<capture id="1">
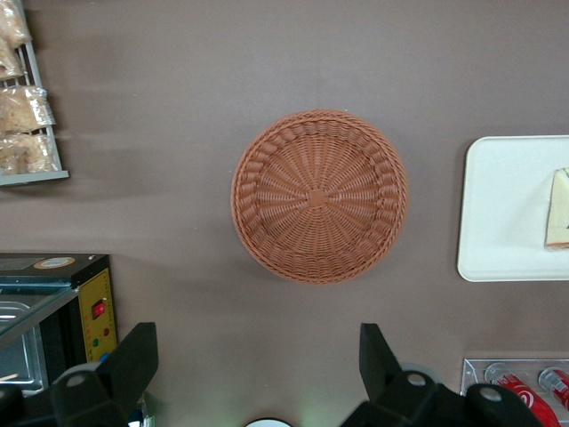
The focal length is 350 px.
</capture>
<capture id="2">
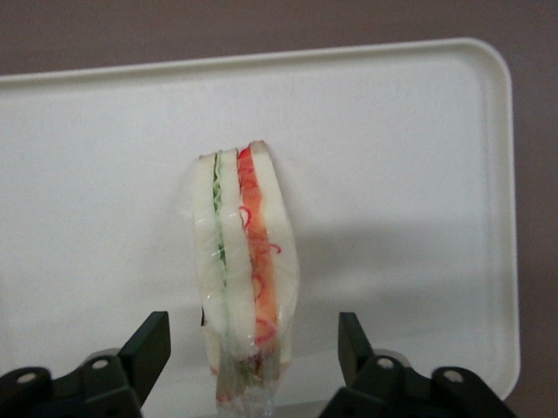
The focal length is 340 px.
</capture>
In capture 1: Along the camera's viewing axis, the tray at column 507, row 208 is sixty-two centimetres out.
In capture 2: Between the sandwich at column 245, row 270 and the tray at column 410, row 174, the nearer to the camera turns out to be the sandwich.
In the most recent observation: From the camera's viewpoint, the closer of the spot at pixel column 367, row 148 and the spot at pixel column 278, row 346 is the spot at pixel column 278, row 346.
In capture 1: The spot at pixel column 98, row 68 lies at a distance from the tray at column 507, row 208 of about seventy-six centimetres.
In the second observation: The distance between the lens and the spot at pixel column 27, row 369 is eleven centimetres.
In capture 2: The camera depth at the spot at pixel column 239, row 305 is fifteen centimetres.
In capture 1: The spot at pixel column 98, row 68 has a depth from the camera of fifty-nine centimetres.
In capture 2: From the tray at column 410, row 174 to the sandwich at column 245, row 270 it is fourteen centimetres.
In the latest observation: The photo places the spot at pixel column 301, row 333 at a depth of twenty-four centimetres.
